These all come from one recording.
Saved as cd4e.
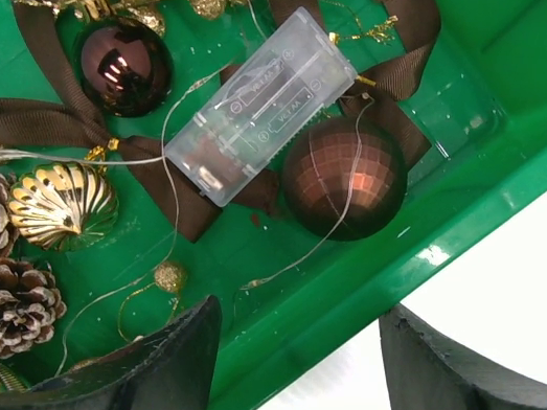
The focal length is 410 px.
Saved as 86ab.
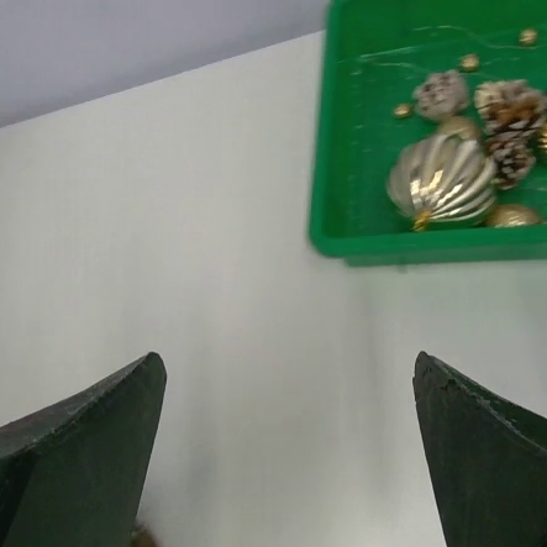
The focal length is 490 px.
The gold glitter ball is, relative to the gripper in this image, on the right.
